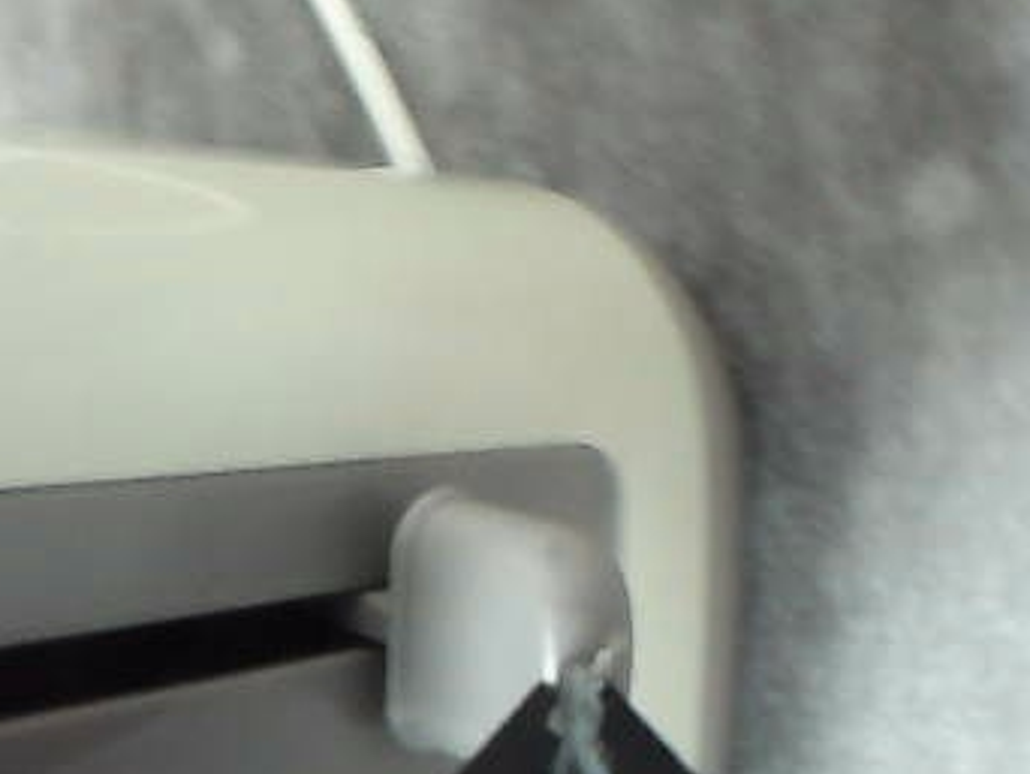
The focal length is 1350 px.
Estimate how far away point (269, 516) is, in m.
0.140
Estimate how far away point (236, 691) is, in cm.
14.0
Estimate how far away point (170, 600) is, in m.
0.132
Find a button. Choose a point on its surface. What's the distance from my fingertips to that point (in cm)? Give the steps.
Where the fingertips would meet: pixel (597, 709), depth ≈ 13.4 cm
Button: pixel (489, 624), depth ≈ 14.4 cm
Forward = object depth - fingertip depth = 14.4 - 13.4 = 1.0 cm
Right of the fingertips ≈ -1.2 cm
Down from the fingertips ≈ -0.7 cm
Straight-line distance = sqrt(forward^2 + right^2 + down^2) = sqrt(1.0^2 + (-1.2)^2 + (-0.7)^2) = 1.7 cm
